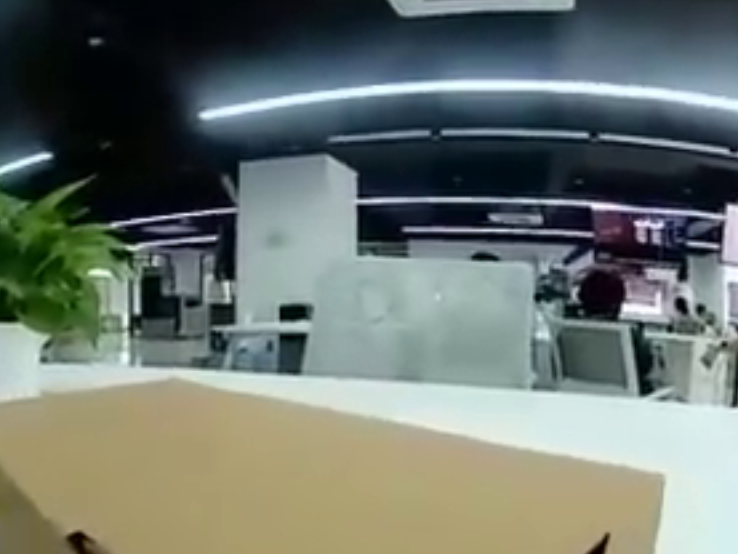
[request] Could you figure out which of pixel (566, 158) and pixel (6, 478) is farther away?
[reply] Pixel (566, 158).
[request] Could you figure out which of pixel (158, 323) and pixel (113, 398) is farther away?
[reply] Pixel (158, 323).
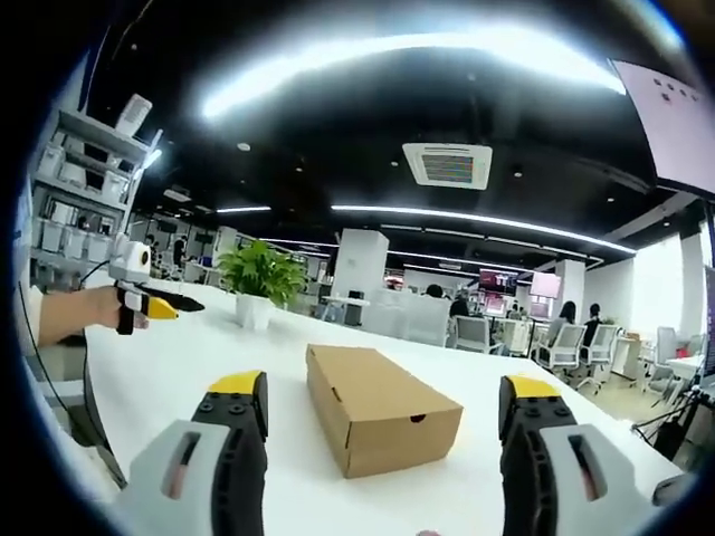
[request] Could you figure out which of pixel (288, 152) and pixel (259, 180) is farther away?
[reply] Pixel (259, 180).
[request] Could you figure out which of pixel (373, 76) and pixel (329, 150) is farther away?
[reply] Pixel (329, 150).
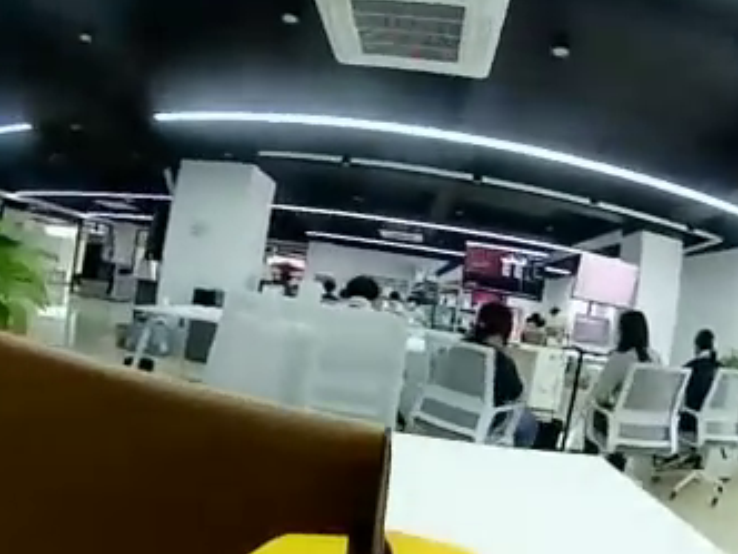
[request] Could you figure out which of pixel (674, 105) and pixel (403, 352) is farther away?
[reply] Pixel (674, 105).
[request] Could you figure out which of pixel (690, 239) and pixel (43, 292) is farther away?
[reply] Pixel (690, 239).
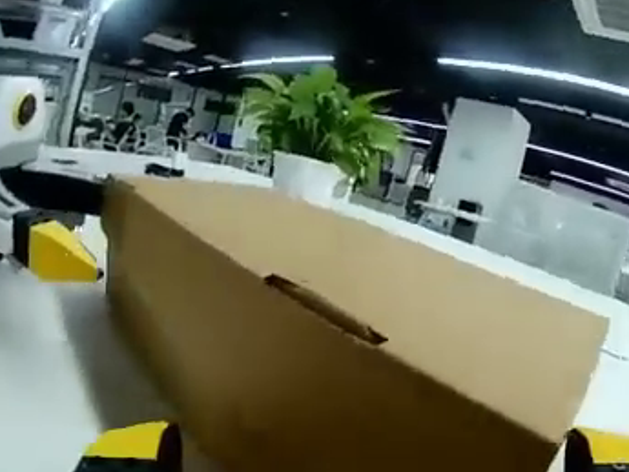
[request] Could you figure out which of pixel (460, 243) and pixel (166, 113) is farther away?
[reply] Pixel (166, 113).
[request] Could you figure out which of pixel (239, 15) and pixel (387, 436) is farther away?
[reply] Pixel (239, 15).
